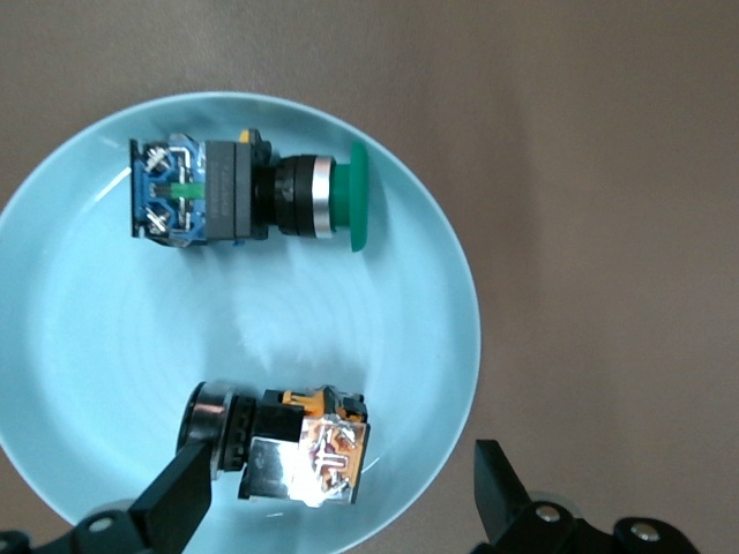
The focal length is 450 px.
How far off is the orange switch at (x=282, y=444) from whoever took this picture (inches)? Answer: approximately 6.3 inches
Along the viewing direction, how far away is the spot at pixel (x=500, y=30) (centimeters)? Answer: approximately 17.4 centimeters
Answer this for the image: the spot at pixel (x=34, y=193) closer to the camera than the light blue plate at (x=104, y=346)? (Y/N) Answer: Y
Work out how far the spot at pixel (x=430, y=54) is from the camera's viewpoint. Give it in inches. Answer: approximately 6.8 inches
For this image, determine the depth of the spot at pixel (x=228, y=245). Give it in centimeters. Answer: approximately 17.6 centimeters
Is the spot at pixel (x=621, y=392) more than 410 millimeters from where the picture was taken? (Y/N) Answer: N
